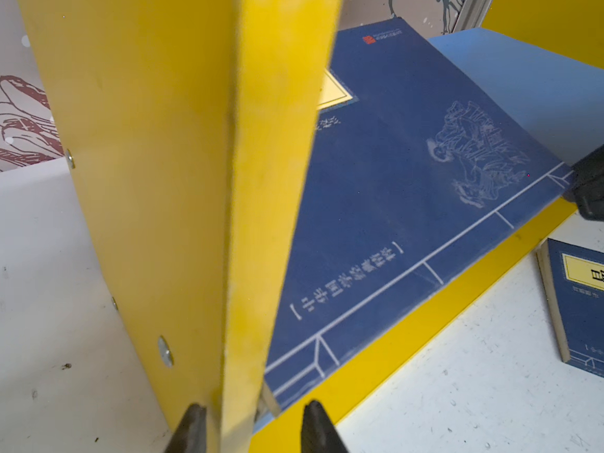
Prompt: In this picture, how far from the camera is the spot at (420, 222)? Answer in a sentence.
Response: The spot at (420, 222) sits about 14.0 cm away.

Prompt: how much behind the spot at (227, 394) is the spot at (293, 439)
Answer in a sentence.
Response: My estimate is 15.2 cm.

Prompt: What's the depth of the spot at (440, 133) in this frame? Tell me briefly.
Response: 18.0 cm from the camera.

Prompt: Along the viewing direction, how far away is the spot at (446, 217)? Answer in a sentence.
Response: The depth is 14.6 cm.

